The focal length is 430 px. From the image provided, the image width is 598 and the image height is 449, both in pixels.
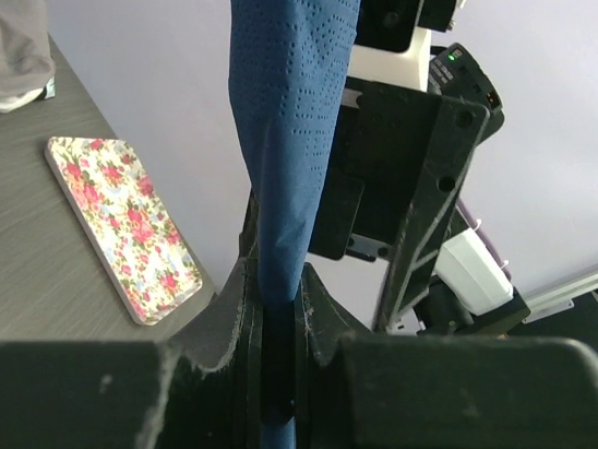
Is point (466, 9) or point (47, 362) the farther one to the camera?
point (466, 9)

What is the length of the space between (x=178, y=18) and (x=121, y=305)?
498 millimetres

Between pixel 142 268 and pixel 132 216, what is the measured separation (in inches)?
3.62

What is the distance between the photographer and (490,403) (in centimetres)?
3.2

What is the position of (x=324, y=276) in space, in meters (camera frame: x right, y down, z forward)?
(0.053, 0.109, 0.905)

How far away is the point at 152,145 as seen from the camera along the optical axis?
2.665 ft

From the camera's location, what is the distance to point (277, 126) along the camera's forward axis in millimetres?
91

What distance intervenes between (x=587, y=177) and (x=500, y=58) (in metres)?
0.273

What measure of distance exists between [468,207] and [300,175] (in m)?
0.787

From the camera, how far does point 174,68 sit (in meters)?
0.762

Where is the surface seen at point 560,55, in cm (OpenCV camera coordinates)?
(43.7, -28.3, 71.7)

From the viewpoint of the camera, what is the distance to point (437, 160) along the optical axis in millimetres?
200

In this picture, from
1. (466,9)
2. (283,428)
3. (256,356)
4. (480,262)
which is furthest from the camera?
(466,9)

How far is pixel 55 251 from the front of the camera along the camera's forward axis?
0.509 metres

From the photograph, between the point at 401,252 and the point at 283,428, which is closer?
the point at 283,428

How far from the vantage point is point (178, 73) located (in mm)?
765

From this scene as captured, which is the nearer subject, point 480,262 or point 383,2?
point 383,2

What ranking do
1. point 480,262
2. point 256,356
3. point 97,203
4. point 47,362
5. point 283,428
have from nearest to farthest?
1. point 47,362
2. point 256,356
3. point 283,428
4. point 480,262
5. point 97,203

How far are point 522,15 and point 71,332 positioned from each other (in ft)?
2.658

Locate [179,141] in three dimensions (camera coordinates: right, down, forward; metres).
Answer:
(-0.228, -0.158, 0.807)

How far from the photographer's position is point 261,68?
0.088m

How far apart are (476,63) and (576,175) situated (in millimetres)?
643

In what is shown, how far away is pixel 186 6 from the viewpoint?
2.381 ft
